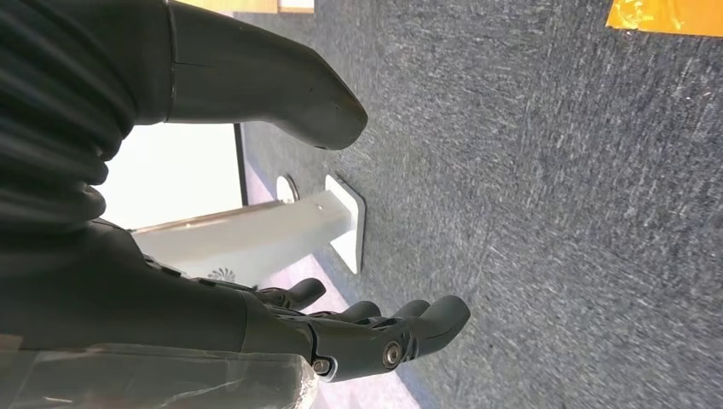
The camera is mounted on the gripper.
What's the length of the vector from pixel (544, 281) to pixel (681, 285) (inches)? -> 10.3 inches.
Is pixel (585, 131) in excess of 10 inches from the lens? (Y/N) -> Y.
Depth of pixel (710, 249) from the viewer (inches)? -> 21.4 inches.
